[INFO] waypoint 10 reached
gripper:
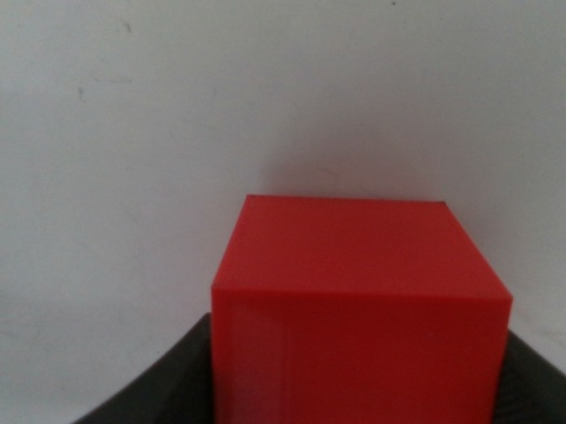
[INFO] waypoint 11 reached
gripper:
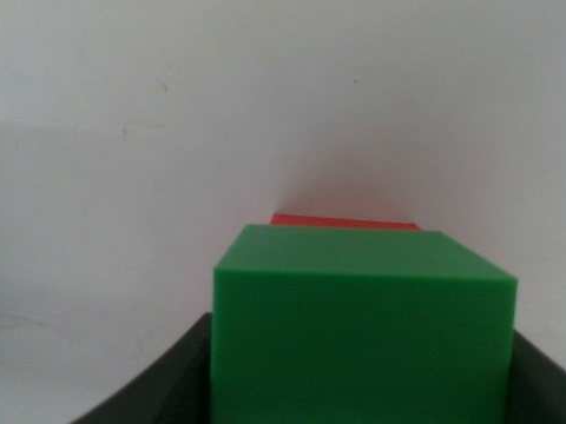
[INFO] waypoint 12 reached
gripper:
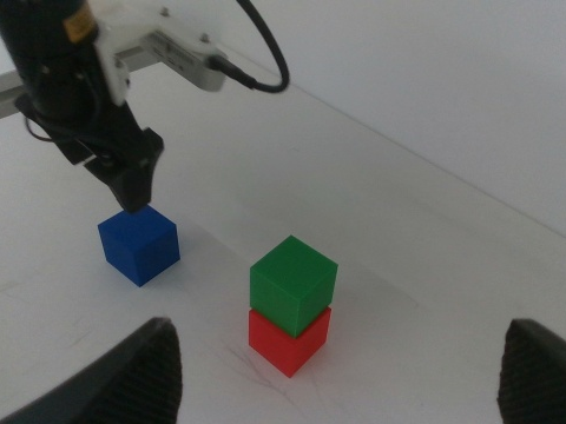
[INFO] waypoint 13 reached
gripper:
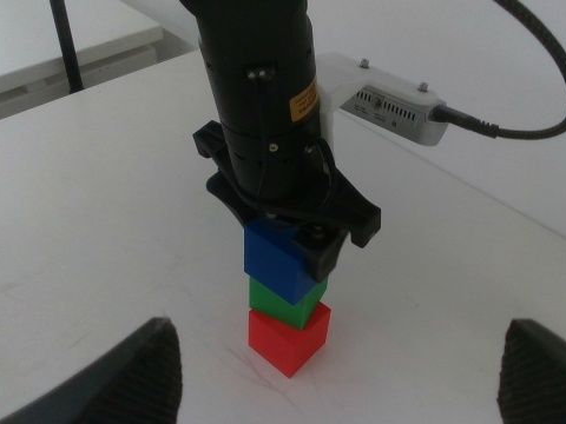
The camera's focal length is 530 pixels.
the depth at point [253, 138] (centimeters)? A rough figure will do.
28

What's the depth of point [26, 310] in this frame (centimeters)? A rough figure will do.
50

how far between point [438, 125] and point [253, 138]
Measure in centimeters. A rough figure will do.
12

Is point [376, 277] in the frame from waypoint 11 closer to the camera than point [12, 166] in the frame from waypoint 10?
Yes

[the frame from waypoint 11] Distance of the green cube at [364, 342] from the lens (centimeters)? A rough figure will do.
9

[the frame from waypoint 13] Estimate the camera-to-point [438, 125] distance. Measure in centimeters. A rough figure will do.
32

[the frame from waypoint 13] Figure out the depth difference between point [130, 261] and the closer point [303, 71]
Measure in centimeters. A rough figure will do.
29

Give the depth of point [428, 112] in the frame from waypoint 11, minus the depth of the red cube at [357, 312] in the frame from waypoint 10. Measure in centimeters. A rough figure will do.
9

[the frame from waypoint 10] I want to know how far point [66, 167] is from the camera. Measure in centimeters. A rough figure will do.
15

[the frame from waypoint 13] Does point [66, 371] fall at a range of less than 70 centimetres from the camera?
Yes

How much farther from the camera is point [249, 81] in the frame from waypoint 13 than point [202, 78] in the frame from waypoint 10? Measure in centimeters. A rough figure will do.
11

